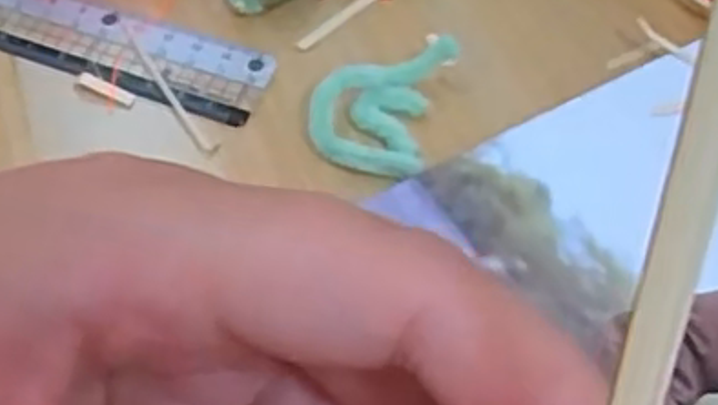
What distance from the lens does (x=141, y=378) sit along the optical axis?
0.125m

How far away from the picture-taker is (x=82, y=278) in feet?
0.382

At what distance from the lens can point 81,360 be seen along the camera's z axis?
0.395ft

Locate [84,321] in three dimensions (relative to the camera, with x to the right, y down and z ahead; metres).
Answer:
(-0.032, 0.014, 0.117)

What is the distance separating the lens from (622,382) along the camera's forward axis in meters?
0.094

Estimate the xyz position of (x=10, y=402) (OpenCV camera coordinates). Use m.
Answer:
(-0.042, 0.024, 0.120)

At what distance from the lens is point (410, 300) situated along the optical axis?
4.46 inches

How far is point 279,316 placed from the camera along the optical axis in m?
0.116

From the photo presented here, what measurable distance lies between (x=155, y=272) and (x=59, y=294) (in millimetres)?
12

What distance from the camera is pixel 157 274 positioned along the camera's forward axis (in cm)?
11.7

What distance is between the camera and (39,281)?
4.58 inches

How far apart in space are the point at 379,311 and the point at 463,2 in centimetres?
23.7

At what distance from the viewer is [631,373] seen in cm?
9.3

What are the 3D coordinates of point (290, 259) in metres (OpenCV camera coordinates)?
(-0.008, 0.006, 0.116)

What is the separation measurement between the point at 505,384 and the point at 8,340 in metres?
0.057
